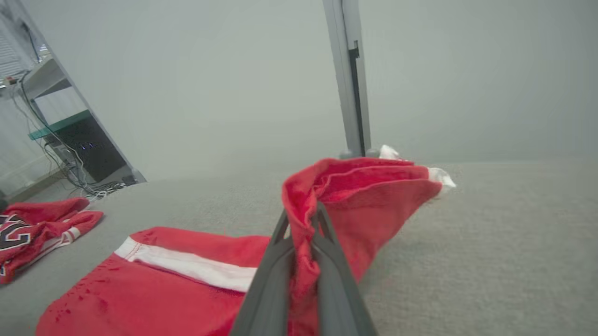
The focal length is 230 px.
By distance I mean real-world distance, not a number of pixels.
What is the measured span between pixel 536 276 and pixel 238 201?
12.23 inches

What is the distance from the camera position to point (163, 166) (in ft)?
3.26

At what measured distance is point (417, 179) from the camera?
5.24 inches

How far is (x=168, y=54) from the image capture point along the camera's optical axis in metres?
0.67

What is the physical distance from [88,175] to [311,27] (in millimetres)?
2258

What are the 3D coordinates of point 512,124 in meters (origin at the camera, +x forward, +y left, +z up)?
(0.490, -0.471, 0.138)

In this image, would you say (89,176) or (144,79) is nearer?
(144,79)

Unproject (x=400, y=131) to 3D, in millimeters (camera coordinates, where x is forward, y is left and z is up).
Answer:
(585, -261, 141)

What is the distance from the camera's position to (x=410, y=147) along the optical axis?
23.64 inches

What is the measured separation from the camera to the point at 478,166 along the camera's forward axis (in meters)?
0.28

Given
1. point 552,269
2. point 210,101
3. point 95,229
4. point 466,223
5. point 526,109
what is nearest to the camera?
point 552,269

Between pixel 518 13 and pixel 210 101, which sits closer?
pixel 518 13

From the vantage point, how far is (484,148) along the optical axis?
540 mm

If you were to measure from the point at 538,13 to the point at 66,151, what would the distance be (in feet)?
8.72

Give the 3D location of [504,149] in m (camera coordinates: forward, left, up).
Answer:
(0.525, -0.485, 0.088)

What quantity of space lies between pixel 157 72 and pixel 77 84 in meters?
0.43

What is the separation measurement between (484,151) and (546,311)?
53.3 centimetres

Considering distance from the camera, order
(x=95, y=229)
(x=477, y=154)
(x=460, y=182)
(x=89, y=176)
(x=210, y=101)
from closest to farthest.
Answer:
(x=460, y=182), (x=95, y=229), (x=477, y=154), (x=210, y=101), (x=89, y=176)

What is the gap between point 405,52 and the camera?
481 mm

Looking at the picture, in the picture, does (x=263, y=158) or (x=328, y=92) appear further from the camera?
(x=263, y=158)

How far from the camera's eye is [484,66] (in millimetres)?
448

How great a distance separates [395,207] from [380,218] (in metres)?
0.01

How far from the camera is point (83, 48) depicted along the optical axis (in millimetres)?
745
